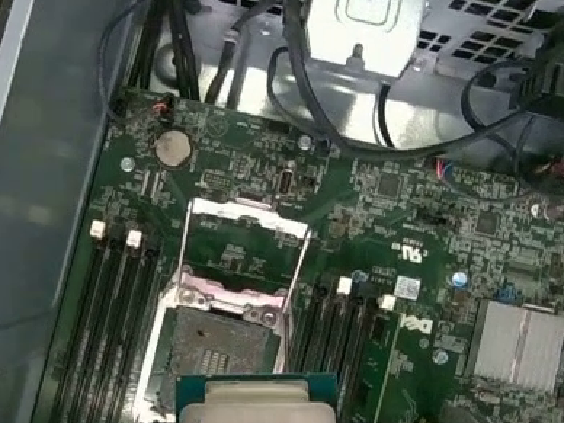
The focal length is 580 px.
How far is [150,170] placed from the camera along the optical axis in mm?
322

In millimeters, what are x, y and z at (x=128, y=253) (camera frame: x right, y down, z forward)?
(-84, 23, 310)

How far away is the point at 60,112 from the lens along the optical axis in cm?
24.9

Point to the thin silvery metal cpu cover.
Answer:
[244, 211]

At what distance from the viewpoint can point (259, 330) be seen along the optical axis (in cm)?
31.5

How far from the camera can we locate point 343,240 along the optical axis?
327mm

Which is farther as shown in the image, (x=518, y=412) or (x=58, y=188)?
(x=518, y=412)

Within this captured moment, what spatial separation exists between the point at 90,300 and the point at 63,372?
4.2cm

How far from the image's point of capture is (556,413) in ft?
1.075

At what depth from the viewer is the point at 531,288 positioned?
333mm

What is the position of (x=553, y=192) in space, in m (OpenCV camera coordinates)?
(0.149, -0.010, 0.334)

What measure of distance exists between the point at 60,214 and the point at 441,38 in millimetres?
226

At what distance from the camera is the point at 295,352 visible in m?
0.318

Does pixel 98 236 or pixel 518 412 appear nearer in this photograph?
pixel 98 236

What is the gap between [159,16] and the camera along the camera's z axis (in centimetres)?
34.3

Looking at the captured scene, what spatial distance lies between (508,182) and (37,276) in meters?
0.259

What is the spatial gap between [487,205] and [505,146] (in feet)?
0.112

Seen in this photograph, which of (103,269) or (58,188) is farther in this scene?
(103,269)
